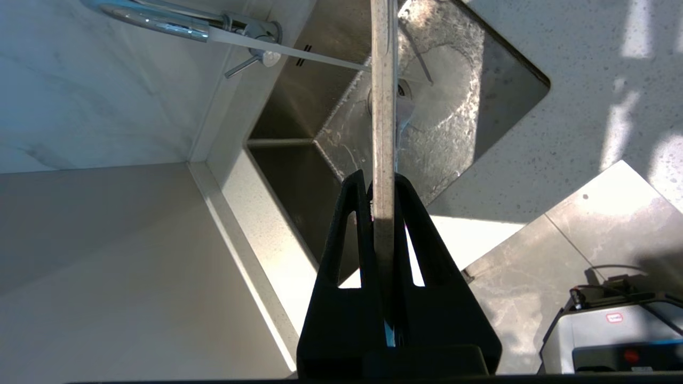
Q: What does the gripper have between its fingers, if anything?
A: A long, thin, flat stick-like object
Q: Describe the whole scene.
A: The view is tilted and looks down on a metal sink set in a speckled grey countertop, with a chrome tap running water into it. A black gripper holds a long, narrow object over the sink, and patches of sunlight fall on the counter and basin. A plain wall and a marble-patterned surface are on the left, and part of a device with dark cables sits over the tiled floor at the lower right.
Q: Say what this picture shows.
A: A black gripper holds a long, thin object over a kitchen sink while water runs from the tap.
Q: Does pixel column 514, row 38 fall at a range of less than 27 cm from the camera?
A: No.
